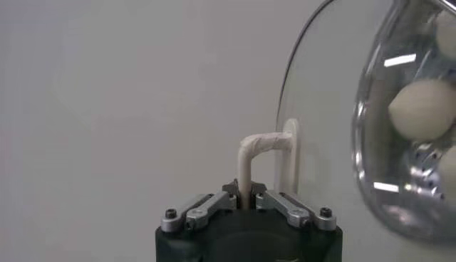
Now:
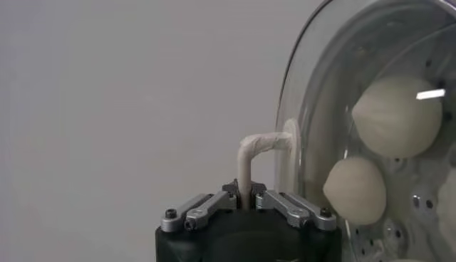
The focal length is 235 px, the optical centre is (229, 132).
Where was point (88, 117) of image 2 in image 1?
[165, 57]
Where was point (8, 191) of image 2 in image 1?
[92, 111]
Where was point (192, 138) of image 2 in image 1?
[252, 88]
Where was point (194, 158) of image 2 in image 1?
[251, 106]
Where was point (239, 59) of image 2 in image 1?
[304, 22]
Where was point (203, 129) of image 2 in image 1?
[263, 81]
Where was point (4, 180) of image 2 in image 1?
[91, 101]
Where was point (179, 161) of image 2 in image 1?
[237, 107]
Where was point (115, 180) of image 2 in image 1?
[179, 115]
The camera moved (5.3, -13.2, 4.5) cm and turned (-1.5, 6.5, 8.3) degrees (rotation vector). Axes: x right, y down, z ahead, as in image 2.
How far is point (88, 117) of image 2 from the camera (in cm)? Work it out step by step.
Match in image 1: (165, 57)
Lens distortion: small
Corrected for the turn = (165, 57) rotated by (1.5, -6.5, -8.3) degrees = (123, 59)
Parallax in y = 59 - 117 = -58 px
Pixels from centre = 59 - 132 = -73 px
Depth = (focal length · move down - pixels from centre · move ahead) / parallax = (235 · (-13.2) - (-73) · 4.5) / (-58) = (-3102 - (-328.5)) / (-58) = -2773.5 / (-58) = 47.8 cm
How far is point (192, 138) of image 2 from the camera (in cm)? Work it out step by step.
Match in image 1: (252, 88)
Lens distortion: small
Corrected for the turn = (252, 88) rotated by (1.5, -6.5, -8.3) degrees = (218, 81)
Parallax in y = 81 - 138 = -57 px
Pixels from centre = 81 - 132 = -51 px
Depth = (focal length · move down - pixels from centre · move ahead) / parallax = (235 · (-13.2) - (-51) · 4.5) / (-57) = (-3102 - (-229.5)) / (-57) = -2872.5 / (-57) = 50.4 cm
